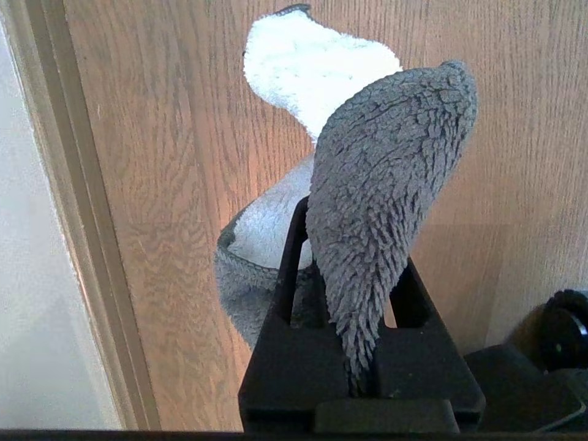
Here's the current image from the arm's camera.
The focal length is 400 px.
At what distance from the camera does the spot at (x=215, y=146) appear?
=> It's 45.7 cm away.
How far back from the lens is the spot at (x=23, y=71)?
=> The camera is 36.3 cm from the spot at (x=23, y=71).
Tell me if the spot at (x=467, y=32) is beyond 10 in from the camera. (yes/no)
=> Yes
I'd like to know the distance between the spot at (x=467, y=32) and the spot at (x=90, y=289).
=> 49.8 cm
